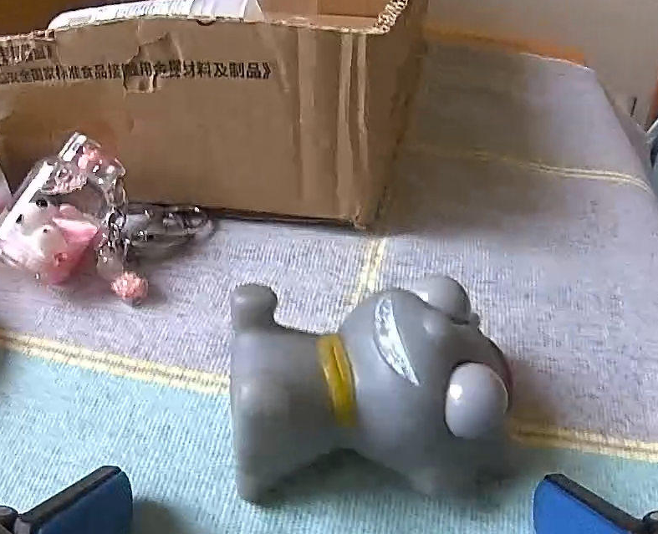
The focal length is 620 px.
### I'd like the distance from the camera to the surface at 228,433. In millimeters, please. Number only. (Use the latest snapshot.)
164

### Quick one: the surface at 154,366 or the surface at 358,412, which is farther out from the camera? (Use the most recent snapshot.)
surface at 154,366

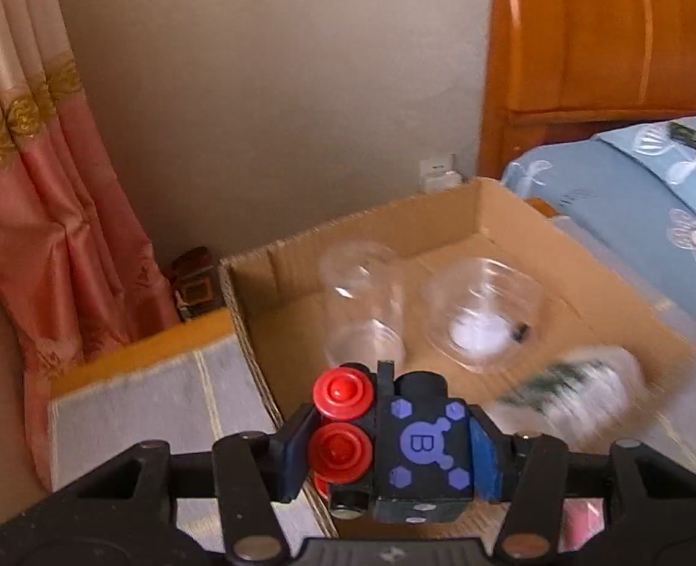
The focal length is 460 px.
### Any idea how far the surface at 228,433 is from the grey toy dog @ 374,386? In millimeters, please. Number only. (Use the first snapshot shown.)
54

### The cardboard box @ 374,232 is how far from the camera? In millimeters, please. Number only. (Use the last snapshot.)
380

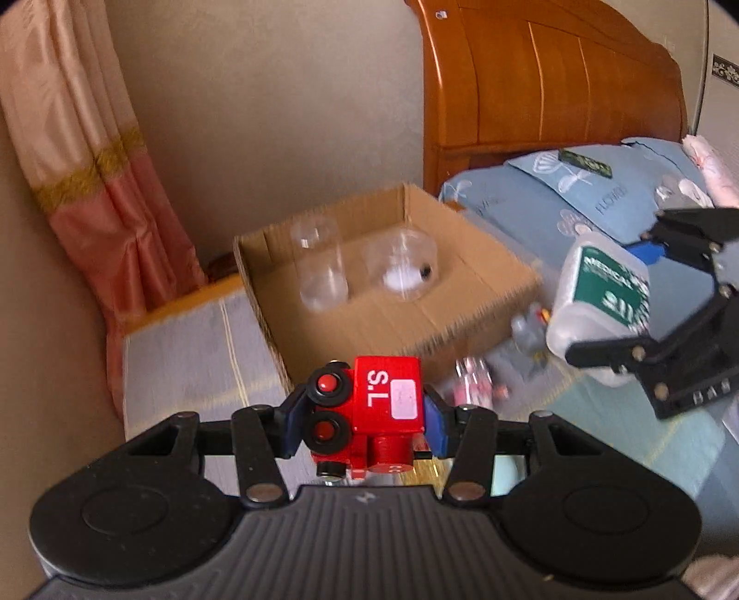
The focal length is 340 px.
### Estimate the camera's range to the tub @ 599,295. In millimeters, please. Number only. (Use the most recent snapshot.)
156

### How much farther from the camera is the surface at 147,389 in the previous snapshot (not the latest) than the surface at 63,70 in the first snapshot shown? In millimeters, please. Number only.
131

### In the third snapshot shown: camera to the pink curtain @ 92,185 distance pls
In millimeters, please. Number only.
404

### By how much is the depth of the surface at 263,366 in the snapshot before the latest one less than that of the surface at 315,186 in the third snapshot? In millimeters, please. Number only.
615

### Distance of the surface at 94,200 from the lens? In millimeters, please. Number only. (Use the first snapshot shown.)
201

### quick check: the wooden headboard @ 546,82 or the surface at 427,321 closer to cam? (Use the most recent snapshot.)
surface at 427,321

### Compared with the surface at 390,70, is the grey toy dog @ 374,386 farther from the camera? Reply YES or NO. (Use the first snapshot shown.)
NO

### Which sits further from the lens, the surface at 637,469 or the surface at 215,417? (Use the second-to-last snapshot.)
surface at 215,417

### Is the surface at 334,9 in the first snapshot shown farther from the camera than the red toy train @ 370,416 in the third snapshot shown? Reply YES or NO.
YES

